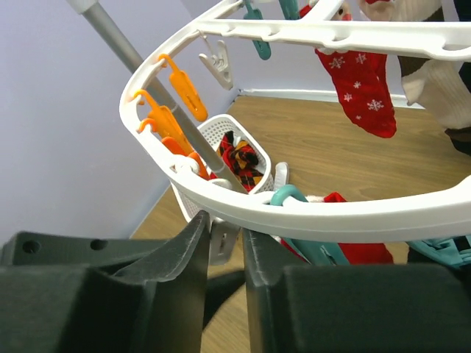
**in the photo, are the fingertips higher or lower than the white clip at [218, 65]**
The fingertips are lower in the photo.

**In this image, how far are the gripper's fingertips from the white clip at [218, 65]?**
approx 23 cm

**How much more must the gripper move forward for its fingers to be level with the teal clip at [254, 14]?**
23 cm more.

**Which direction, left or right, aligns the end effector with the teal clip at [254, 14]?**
Easy: right.

